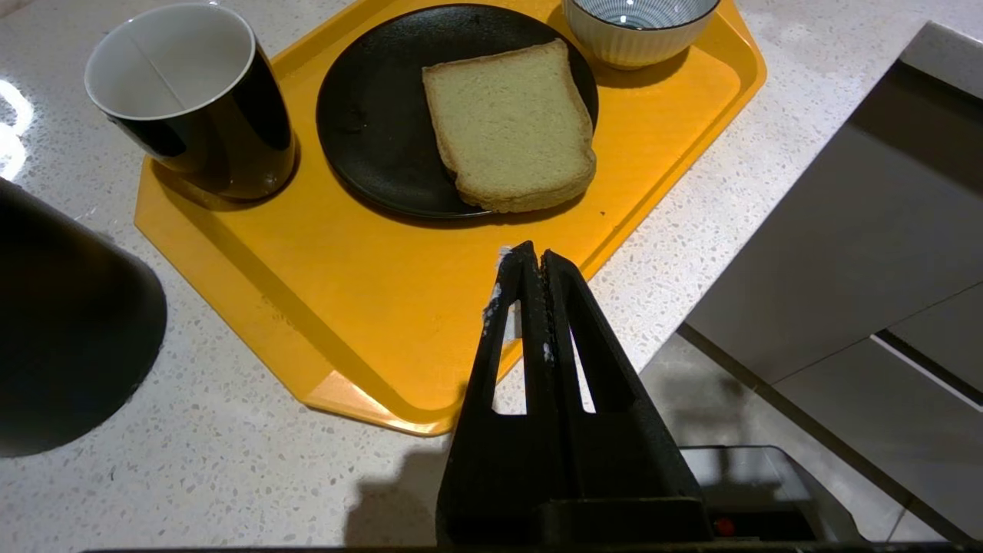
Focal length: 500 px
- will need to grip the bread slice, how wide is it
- approx. 10.2 cm
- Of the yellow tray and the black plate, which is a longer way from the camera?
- the black plate
